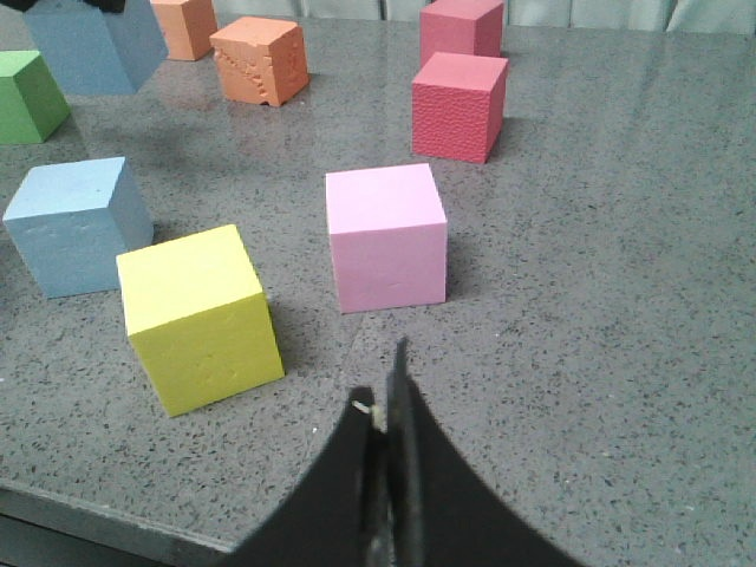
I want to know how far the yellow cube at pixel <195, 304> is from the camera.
263 mm

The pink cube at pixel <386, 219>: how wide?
60 mm

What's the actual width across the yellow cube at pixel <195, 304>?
61 mm

